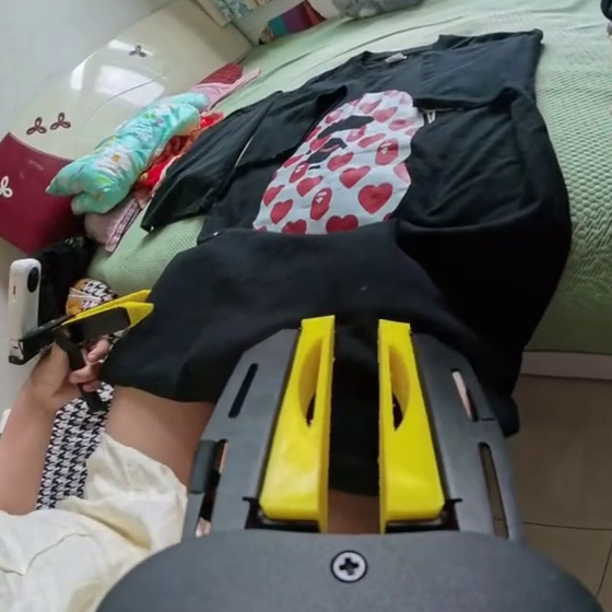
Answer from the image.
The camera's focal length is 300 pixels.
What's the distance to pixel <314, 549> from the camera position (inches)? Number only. 1.7
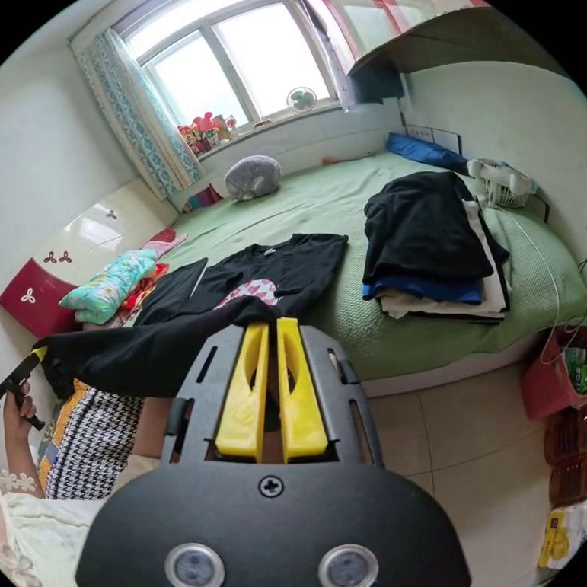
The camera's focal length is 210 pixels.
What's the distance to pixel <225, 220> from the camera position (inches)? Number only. 49.5
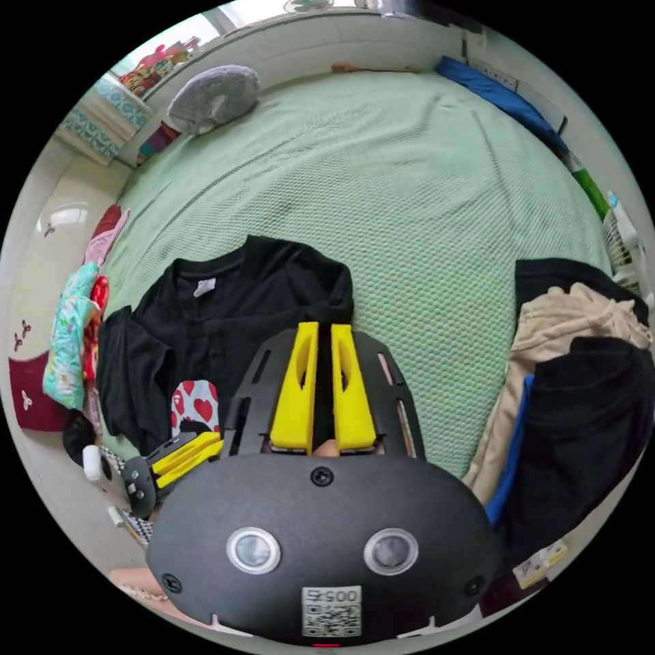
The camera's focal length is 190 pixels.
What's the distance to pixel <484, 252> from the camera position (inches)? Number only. 6.8
